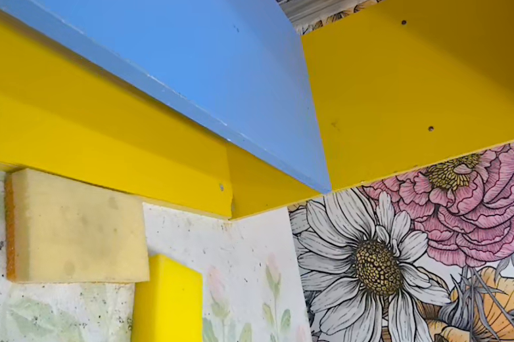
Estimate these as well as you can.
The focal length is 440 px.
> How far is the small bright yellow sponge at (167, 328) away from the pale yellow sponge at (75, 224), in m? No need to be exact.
around 0.12 m
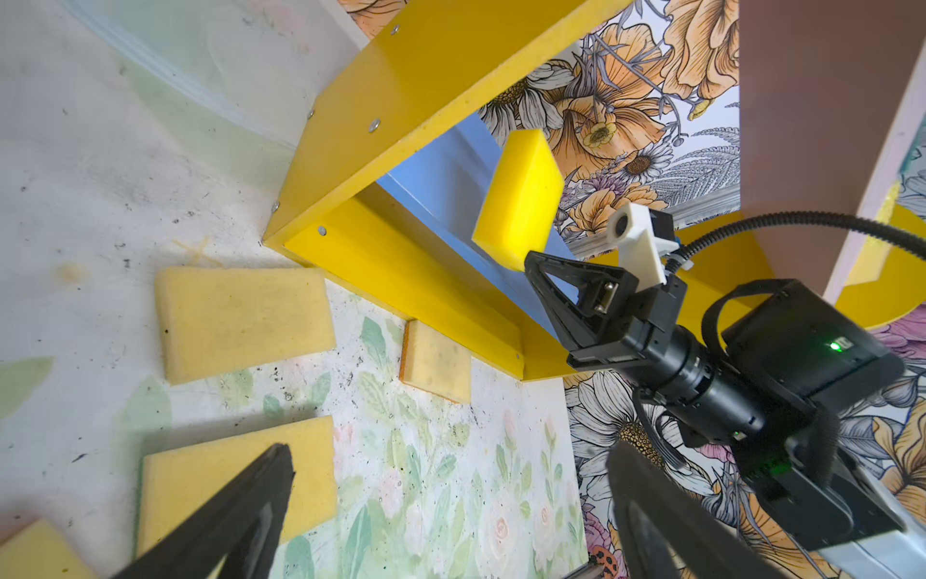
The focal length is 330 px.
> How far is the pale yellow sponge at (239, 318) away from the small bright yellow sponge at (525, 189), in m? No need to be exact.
around 0.22 m
